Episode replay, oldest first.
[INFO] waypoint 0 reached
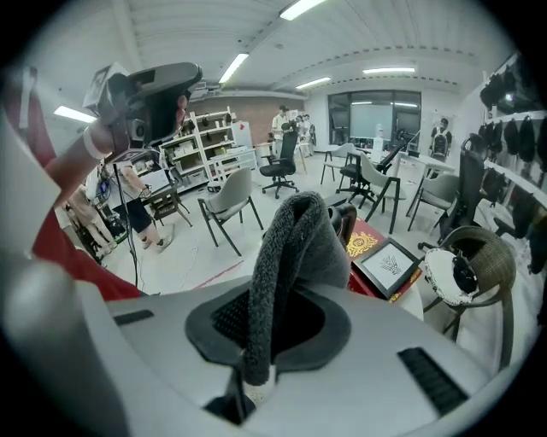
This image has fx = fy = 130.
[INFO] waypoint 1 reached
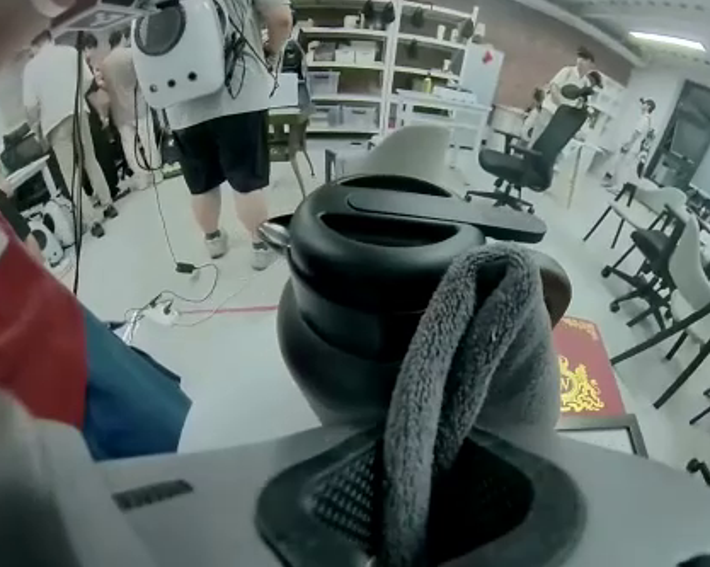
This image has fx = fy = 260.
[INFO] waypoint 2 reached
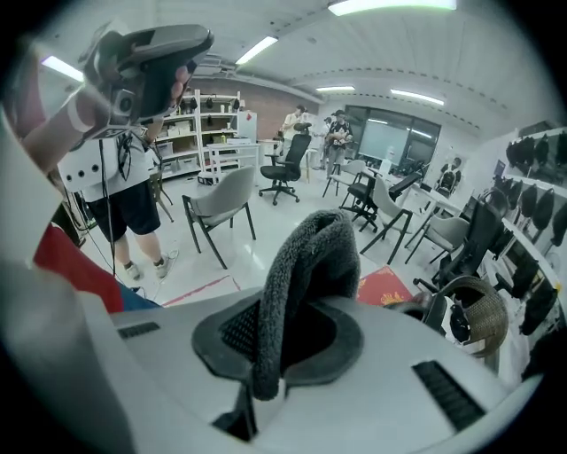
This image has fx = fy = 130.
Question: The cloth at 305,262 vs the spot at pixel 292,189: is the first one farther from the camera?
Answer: nope

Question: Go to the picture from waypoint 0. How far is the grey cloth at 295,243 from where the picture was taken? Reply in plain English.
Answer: Estimated at 0.07 m.

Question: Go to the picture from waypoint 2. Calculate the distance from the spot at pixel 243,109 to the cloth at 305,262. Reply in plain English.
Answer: Close to 4.28 m.

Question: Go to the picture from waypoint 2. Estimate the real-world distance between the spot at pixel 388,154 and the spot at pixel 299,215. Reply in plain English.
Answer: About 4.14 m, straight-line.

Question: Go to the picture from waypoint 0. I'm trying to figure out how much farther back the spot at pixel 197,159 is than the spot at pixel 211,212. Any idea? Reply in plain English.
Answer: Depth difference is 2.32 m.

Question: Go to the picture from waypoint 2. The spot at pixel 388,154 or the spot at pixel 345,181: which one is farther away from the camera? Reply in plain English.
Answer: The spot at pixel 388,154 is the more distant one.

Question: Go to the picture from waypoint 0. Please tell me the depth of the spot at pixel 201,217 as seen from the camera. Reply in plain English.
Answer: Depth: 1.99 m.

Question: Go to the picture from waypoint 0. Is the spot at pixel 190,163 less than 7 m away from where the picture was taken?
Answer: yep

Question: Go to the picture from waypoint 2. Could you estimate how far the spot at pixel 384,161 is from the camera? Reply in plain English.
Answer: That's 3.51 m.

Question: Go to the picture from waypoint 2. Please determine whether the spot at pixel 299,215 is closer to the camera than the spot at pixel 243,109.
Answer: yep

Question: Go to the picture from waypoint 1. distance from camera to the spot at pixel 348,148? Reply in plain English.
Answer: It's roughly 3.08 m from the lens.

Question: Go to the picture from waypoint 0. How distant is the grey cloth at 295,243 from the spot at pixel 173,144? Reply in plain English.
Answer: Roughly 4.18 m.

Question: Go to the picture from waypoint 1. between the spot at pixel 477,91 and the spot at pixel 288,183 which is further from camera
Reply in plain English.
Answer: It would be the spot at pixel 477,91.

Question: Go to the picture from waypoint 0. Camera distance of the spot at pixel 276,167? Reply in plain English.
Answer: 2.12 m from the camera.

